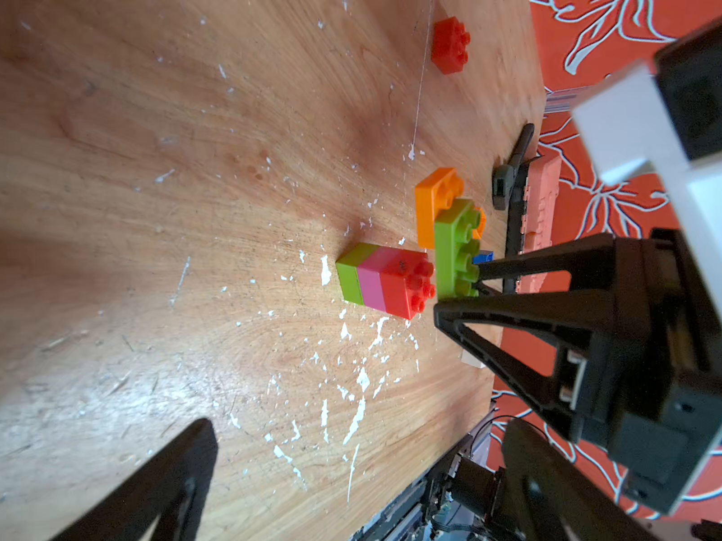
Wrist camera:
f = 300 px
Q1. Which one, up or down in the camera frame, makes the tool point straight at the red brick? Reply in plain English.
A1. In the camera picture, the vertical way to aim at the red brick is up.

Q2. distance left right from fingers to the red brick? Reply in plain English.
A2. Taken left-right from the claw, the red brick is located 8 centimeters right.

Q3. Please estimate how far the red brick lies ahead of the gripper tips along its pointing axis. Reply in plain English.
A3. Along the tool axis, the red brick sits beyond the tool tip by 27 centimeters.

